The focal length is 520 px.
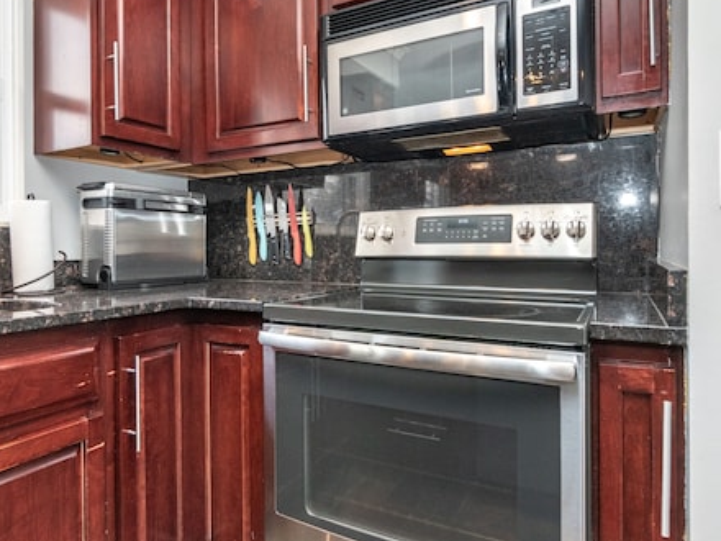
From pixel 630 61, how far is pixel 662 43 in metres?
0.08

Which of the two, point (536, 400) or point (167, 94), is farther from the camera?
point (167, 94)

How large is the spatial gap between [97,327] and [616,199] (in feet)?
4.97

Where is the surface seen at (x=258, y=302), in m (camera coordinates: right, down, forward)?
(-0.30, 0.09, 1.48)

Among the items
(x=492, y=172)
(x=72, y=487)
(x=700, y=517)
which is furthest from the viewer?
(x=492, y=172)

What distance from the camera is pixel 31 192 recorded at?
1.76m

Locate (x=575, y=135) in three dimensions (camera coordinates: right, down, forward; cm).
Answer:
(64, -41, 158)

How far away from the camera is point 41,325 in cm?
114

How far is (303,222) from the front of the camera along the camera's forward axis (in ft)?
6.77

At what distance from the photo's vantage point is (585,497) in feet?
3.65

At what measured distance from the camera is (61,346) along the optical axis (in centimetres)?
121

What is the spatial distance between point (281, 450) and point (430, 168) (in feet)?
3.49

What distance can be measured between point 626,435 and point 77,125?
5.79 ft

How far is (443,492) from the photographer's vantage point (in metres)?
1.26

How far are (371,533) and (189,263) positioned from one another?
3.85ft

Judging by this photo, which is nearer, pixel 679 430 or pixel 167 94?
pixel 679 430

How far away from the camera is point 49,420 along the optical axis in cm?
120

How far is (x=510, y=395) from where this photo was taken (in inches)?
45.7

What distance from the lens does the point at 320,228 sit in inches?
80.6

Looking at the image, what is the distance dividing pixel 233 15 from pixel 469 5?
2.95 ft

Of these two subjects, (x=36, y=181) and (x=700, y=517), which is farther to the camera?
(x=36, y=181)

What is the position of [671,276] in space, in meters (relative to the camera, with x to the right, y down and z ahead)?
(0.60, 0.01, 1.05)

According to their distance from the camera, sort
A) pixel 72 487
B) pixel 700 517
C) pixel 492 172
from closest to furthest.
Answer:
pixel 700 517, pixel 72 487, pixel 492 172
